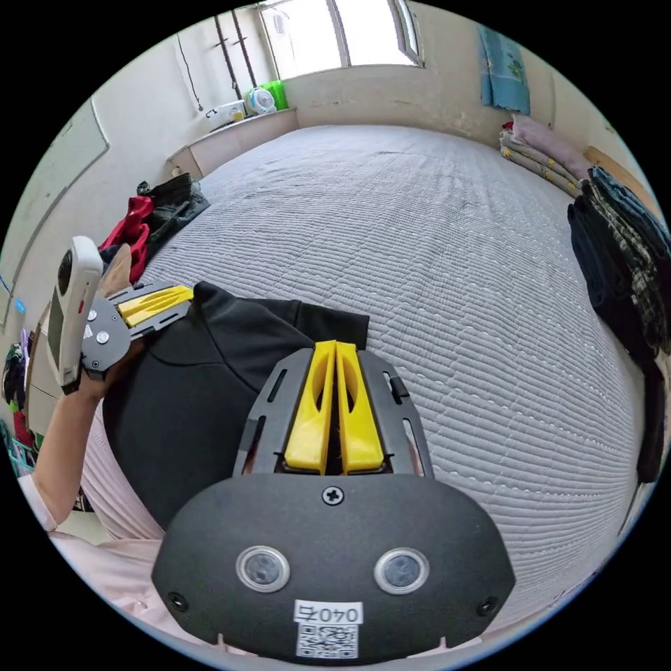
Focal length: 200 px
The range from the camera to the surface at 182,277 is 11.1 in.
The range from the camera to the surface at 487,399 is 5.7 in.
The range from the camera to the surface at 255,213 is 13.6 in.
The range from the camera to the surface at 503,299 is 7.4 in.
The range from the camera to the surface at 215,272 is 10.6 in.
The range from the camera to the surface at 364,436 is 2.6 in.
